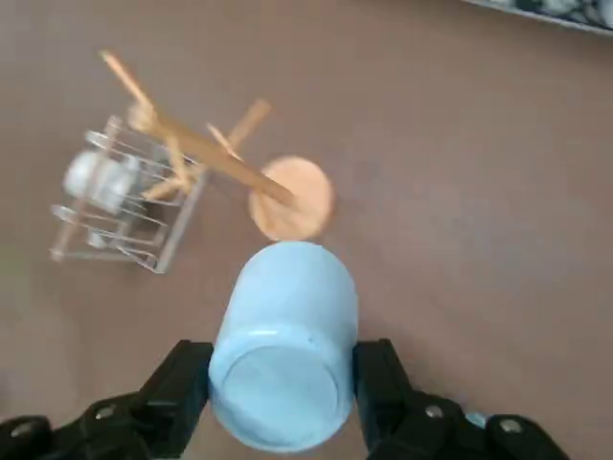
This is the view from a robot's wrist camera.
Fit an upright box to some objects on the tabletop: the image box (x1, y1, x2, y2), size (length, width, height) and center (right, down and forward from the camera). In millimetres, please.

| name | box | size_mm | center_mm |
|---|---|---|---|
| wooden mug tree | [102, 51, 333, 241] | [327, 139, 343] | [-169, -85, 524] |

